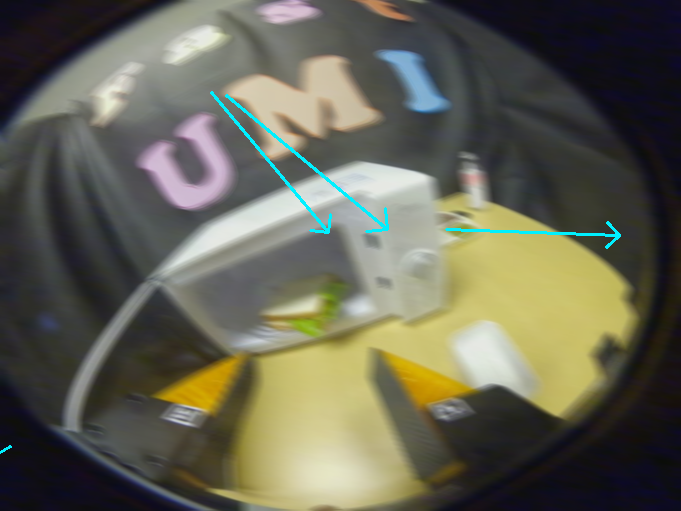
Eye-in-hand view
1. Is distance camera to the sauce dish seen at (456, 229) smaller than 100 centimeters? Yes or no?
yes
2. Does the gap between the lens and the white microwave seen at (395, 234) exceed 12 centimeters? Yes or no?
yes
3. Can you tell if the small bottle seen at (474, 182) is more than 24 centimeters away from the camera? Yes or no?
yes
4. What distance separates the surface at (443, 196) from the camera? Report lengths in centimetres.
68.7 centimeters
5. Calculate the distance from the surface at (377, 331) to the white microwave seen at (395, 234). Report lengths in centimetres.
20.0 centimeters
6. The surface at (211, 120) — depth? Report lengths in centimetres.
44.7 centimeters
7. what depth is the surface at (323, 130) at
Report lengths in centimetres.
52.9 centimeters
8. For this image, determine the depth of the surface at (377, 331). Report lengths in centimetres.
36.1 centimeters
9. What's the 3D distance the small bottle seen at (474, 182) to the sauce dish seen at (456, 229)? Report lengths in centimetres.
17.0 centimeters
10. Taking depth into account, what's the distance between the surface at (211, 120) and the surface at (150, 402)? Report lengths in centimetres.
69.3 centimeters
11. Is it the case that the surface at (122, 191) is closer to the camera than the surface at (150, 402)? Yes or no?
no
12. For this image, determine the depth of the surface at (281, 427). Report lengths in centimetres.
23.1 centimeters
